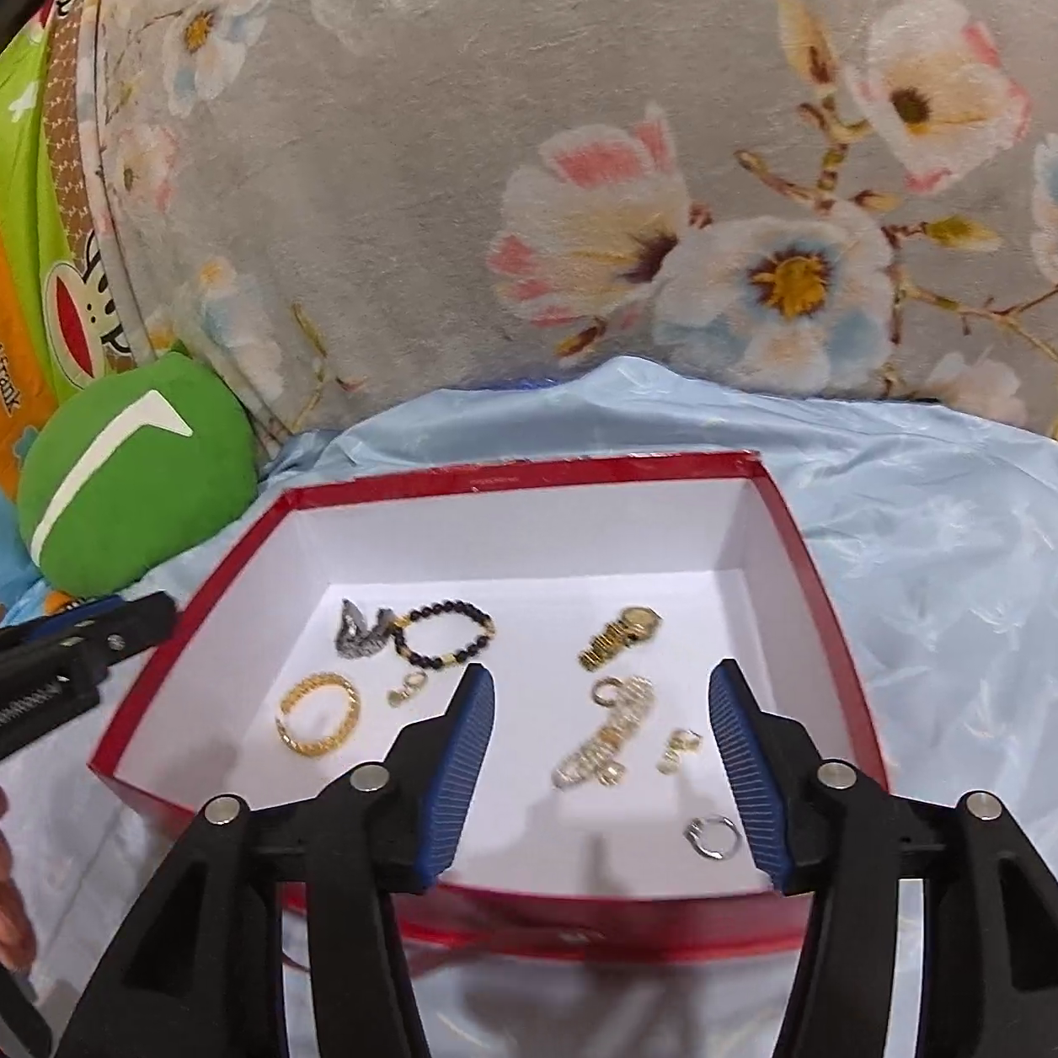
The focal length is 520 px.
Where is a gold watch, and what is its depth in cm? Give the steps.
Location: (622, 635)
Opposite edges: (577, 658), (656, 613)
Apparent size = √((656 - 577)² + (658 - 613)²) = 91 px
Actual size ≈ 5.3 cm
Depth = focal length · actual size / apparent size = 520 · 5.3 / 91 = 30.3 cm
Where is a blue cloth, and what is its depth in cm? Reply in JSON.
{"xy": [1020, 614], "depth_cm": 27.7}
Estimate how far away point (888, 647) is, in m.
0.273
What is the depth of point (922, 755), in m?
0.212
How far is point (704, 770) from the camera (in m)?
0.233
